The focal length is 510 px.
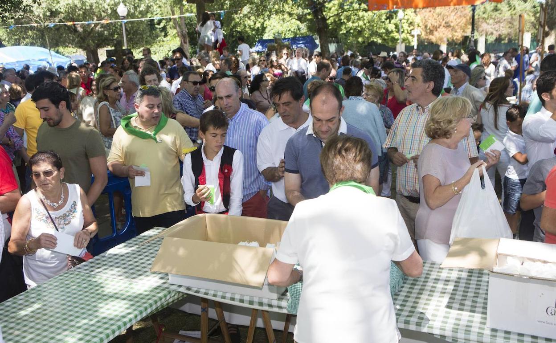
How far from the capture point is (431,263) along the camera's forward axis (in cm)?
296

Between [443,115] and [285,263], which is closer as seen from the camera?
[285,263]

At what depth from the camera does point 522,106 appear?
210 inches

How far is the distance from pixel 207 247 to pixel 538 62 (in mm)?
15509

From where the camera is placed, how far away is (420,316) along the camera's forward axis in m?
2.38

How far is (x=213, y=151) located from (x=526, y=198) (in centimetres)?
229

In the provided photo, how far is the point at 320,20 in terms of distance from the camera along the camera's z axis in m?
22.8

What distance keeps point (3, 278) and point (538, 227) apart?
12.7ft

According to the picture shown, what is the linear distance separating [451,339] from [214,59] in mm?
10110

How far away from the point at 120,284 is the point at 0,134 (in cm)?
368

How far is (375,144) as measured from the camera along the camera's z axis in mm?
4973

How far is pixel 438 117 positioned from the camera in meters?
3.17

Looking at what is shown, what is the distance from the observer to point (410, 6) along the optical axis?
13.3m

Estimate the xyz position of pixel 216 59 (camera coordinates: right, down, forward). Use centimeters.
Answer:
(-140, -258, 1167)

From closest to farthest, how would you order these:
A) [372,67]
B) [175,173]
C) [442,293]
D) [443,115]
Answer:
[442,293] < [443,115] < [175,173] < [372,67]

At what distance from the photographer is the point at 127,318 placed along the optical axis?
2.45 m

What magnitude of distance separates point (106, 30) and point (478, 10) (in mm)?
43989

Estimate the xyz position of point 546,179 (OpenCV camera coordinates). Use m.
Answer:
(1.45, 0.04, 2.74)

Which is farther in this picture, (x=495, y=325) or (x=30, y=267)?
(x=30, y=267)

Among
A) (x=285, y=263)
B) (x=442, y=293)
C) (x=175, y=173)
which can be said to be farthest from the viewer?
(x=175, y=173)

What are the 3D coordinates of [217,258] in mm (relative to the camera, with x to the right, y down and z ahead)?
(-306, 441, 2578)

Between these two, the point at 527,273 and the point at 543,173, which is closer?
the point at 527,273

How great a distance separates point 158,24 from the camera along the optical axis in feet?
153
